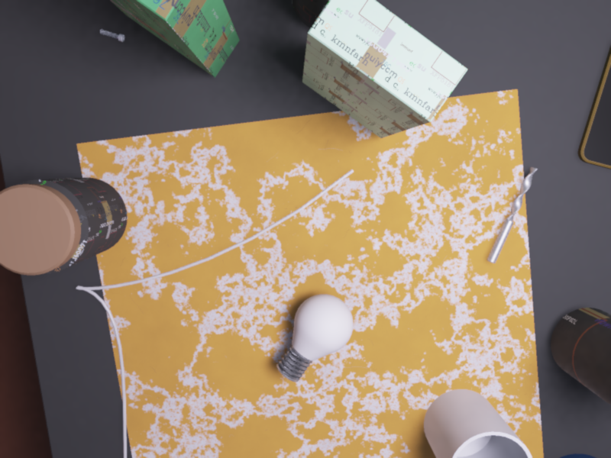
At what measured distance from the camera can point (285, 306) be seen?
1.621 feet

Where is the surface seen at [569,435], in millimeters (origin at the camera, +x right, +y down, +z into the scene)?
(270, 211, 518)

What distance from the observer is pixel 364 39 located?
0.976 ft

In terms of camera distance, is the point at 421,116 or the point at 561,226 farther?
the point at 561,226

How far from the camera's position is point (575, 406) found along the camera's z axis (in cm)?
51.4

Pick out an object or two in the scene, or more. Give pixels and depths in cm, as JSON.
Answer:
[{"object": "box", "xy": [377, 67], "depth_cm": 29.9}, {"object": "bulb", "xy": [316, 333], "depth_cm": 44.3}, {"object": "jar", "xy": [58, 223], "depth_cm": 36.3}]

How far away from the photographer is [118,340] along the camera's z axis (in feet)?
1.612

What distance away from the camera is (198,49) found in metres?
0.371

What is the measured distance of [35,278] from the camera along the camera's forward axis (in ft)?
1.591

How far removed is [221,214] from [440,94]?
0.820ft

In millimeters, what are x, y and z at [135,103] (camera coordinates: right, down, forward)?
(-157, -116, 468)

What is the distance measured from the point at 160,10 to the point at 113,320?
1.022ft

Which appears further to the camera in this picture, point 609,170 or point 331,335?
point 609,170

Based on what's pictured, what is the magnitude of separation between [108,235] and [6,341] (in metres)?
0.513

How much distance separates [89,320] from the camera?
0.491 metres

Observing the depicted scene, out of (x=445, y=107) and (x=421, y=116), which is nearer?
(x=421, y=116)

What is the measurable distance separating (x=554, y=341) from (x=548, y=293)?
46 mm

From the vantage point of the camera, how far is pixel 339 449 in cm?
51.3
